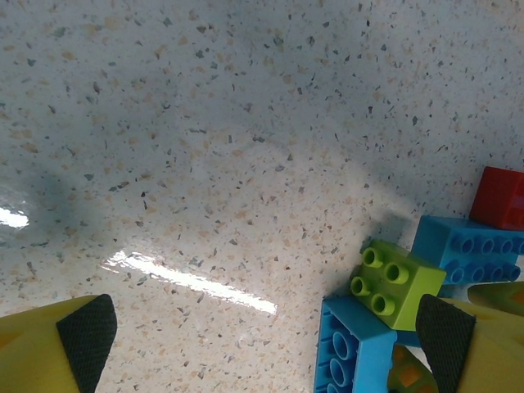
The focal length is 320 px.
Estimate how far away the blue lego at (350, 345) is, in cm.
16.2
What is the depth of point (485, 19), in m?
0.153
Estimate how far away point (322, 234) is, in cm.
15.1
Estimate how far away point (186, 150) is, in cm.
11.8
